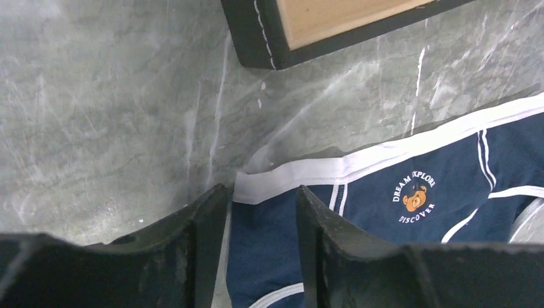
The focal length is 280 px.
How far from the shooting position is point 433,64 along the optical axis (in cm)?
18.0

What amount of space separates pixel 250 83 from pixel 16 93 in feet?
0.314

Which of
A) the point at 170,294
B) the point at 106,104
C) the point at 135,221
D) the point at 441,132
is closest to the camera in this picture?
the point at 170,294

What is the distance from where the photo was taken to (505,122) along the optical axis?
8.77 inches

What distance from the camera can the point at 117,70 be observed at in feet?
0.385

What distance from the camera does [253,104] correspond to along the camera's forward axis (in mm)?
144

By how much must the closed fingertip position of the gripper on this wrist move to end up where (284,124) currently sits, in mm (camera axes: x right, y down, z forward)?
(13, -35, 5)

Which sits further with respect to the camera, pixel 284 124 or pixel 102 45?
pixel 284 124

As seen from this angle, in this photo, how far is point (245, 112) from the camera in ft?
0.471

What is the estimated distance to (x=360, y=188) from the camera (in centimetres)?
18.0

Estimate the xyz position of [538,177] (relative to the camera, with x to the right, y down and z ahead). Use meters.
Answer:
(0.250, 0.020, 0.257)

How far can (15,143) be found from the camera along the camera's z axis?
0.367 feet

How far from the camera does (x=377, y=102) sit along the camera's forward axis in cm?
17.3

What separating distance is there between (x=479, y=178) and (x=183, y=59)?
0.242 meters

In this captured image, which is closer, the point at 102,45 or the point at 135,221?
the point at 102,45

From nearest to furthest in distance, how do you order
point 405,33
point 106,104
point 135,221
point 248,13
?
point 248,13, point 106,104, point 135,221, point 405,33

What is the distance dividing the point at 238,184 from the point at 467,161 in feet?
0.604

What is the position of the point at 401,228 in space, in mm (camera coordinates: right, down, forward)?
(96, 54, 204)

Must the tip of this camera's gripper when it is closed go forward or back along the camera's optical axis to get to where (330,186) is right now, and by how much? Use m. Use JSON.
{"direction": "forward", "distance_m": 0.023}

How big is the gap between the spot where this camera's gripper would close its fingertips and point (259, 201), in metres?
0.011

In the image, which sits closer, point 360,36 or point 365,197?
point 360,36

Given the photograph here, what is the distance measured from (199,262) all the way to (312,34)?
0.269 ft

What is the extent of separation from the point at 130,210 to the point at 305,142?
3.94 inches

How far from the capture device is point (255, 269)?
168 mm

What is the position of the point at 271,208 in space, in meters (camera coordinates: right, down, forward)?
(0.000, 0.031, 0.160)

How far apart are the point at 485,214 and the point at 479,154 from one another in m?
0.066

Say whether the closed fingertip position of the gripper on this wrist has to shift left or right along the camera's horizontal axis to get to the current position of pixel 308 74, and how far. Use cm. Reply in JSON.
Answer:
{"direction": "right", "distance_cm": 2.7}
